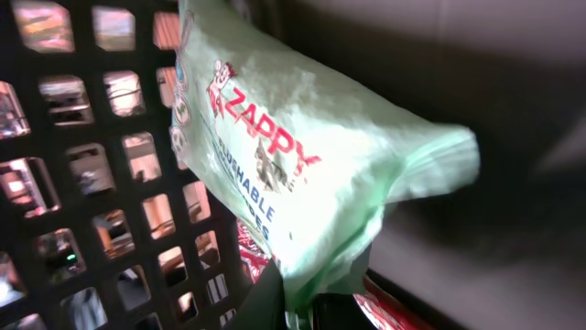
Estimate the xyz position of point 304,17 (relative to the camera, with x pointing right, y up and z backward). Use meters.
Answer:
(0.003, 0.055, -0.111)

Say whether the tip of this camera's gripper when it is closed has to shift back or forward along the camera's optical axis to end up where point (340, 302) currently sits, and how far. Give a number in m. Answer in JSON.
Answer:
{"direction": "back", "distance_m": 0.033}

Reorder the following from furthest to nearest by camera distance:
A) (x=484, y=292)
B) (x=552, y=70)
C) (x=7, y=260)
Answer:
1. (x=7, y=260)
2. (x=484, y=292)
3. (x=552, y=70)

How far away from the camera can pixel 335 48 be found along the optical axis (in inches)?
4.15

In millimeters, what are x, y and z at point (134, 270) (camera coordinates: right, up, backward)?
(-85, -56, -156)

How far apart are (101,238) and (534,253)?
6.80 inches

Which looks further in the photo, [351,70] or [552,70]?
[351,70]

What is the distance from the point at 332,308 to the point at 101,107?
0.421ft

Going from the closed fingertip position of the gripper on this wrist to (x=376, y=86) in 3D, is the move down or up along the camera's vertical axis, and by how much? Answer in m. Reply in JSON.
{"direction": "up", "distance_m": 0.060}

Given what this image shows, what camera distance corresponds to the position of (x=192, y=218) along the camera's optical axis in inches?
6.79

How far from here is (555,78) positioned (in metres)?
0.068

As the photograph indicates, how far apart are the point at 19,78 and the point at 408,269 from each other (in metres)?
0.168

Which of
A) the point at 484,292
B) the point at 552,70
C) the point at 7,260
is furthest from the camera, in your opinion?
the point at 7,260

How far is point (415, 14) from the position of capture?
0.275 feet

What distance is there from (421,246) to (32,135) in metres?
0.158

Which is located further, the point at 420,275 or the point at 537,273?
the point at 420,275

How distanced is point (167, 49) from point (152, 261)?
0.111 metres

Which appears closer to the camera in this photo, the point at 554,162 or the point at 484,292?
the point at 554,162

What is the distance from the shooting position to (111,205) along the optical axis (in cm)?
14.1

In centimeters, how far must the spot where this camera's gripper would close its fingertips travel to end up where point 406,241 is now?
4.7

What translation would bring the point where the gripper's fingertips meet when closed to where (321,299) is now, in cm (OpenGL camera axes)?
(0.7, 0.4, 3.0)

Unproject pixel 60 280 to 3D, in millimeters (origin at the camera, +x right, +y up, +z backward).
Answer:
(-107, -52, -135)

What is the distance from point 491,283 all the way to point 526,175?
40 mm

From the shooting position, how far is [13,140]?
0.115 meters

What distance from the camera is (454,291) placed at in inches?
4.18

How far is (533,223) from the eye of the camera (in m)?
0.081

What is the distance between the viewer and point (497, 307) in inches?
3.83
